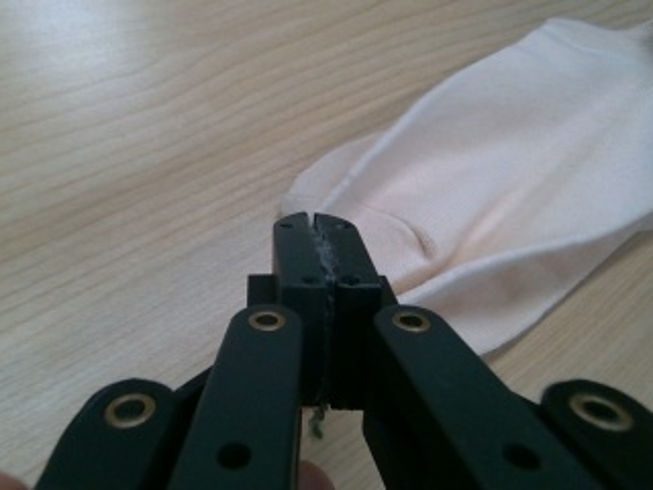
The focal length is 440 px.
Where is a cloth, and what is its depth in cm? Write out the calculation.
Location: (535, 164)
Edges: (451, 76), (579, 280)
Size in pixels = √((579 − 451)² + (280 − 76)²) = 241 px
True size ≈ 9.0 cm
Depth = focal length × true size / size in pixels = 440 × 9.0 / 241 = 16.4 cm
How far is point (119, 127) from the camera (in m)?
0.153
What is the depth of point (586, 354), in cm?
14.0
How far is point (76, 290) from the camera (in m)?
0.122
